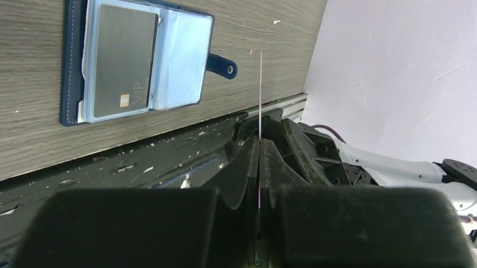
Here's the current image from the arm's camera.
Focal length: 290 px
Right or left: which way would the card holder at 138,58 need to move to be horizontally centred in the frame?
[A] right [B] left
A
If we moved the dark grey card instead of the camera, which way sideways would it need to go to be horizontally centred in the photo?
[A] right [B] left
A
